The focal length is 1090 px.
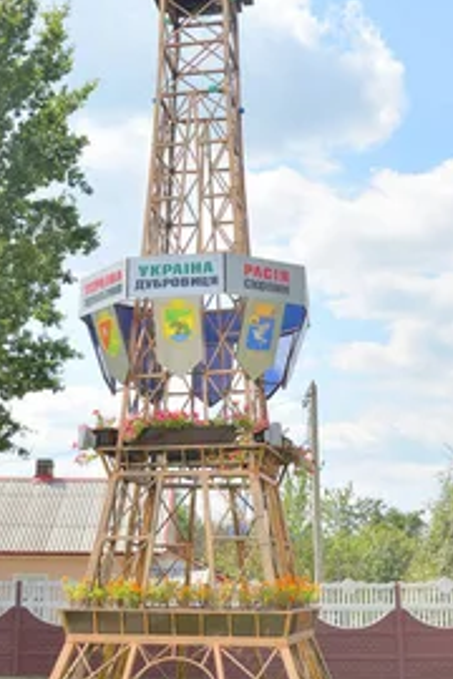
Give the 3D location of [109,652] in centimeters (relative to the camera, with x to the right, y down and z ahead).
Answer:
(-119, 313, 1147)

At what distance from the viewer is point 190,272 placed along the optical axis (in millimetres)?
11657

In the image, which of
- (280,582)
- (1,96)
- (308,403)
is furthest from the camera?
(308,403)

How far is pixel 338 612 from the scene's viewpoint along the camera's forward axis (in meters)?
27.5

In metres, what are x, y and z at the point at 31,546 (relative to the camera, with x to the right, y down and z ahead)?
(-6.97, 7.31, 39.97)

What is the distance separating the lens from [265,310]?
12.0m

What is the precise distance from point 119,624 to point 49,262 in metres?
16.4

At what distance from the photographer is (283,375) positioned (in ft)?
41.5

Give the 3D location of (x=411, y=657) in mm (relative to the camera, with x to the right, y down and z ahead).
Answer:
(4396, 7501, 27204)

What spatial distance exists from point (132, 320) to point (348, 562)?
42666mm

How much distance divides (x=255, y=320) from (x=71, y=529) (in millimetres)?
29994

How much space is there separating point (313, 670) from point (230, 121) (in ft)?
20.6

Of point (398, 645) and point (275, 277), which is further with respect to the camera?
point (398, 645)

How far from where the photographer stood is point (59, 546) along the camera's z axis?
130ft

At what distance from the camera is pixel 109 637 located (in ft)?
35.0

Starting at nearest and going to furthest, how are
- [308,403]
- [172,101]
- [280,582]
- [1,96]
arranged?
[280,582] < [172,101] < [1,96] < [308,403]

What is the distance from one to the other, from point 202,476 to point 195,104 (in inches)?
193

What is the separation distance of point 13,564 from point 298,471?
29.9 m

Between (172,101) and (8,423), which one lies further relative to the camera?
(8,423)

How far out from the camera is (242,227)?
42.3 feet

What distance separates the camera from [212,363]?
12.3m

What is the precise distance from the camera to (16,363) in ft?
85.6

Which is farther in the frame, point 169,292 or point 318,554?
point 318,554
